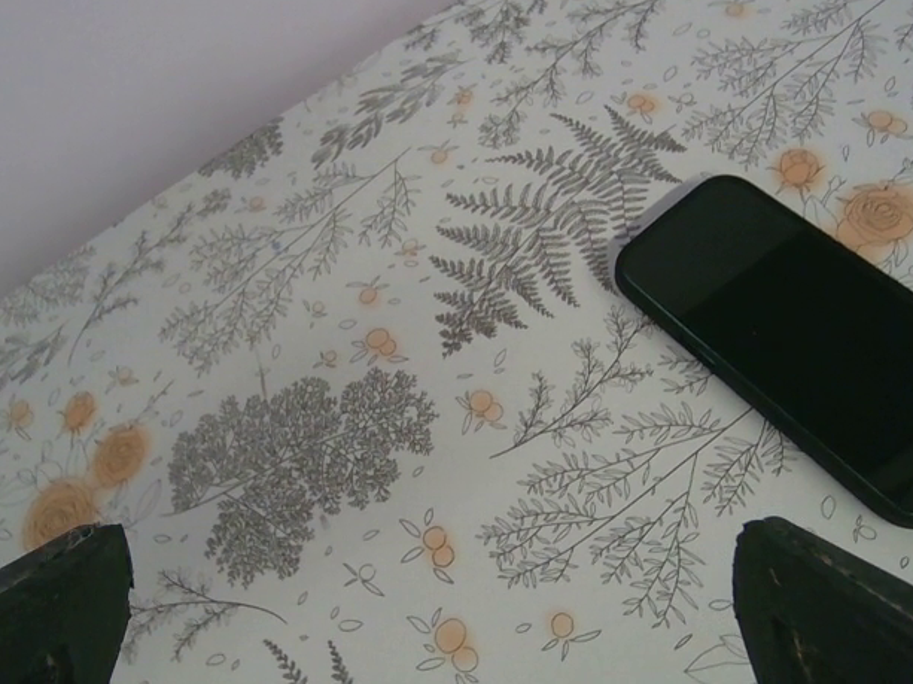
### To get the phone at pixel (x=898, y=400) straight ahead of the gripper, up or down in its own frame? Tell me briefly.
The gripper should go down.

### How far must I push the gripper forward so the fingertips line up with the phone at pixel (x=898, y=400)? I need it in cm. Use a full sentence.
Counting only the direction the gripper points, the phone at pixel (x=898, y=400) is ahead of the jaw tips by 13.3 cm.

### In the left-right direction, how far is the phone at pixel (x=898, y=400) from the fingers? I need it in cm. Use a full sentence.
The left-right offset of the phone at pixel (x=898, y=400) with respect to the end effector is 17.5 cm to the right.

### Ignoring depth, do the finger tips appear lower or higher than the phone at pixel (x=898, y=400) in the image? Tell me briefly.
The finger tips are lower in the image.

